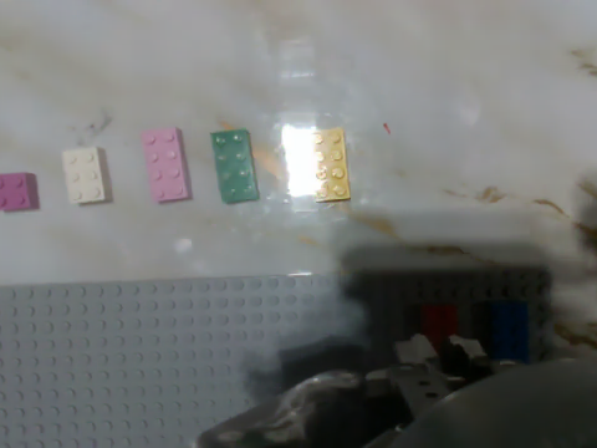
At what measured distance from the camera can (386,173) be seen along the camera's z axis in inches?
10.34

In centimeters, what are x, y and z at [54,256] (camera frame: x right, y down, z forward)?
(-11.3, 1.5, 27.1)

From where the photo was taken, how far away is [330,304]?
0.264 meters

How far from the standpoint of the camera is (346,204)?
0.264 metres

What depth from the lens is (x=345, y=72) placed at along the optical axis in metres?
0.261

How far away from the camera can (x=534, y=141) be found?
259mm

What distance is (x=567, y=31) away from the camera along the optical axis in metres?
0.256

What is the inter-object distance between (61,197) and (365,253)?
0.143 meters

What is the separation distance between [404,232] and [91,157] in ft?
0.479

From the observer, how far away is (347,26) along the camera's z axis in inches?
10.23

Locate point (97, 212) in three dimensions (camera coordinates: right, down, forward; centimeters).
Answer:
(-9.3, -0.5, 26.9)

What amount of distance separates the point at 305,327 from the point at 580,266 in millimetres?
134

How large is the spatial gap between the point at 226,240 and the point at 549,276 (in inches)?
6.04

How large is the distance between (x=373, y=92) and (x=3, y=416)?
0.748 feet

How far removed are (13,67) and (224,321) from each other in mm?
150

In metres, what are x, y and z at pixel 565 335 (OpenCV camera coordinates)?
(0.128, 0.053, 0.262)

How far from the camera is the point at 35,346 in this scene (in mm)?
271

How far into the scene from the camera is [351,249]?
0.867 feet
